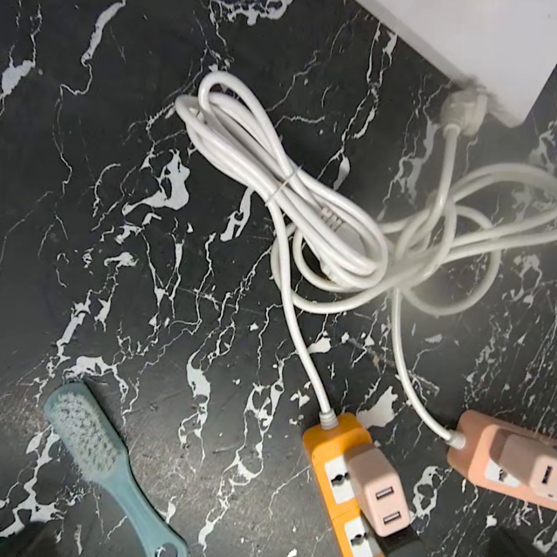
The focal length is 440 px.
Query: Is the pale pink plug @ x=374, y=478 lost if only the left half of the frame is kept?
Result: Yes
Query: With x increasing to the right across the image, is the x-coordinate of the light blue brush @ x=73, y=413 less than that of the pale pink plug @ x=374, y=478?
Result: Yes
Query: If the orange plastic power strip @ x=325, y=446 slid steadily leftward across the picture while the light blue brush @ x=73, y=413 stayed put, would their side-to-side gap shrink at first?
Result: Yes
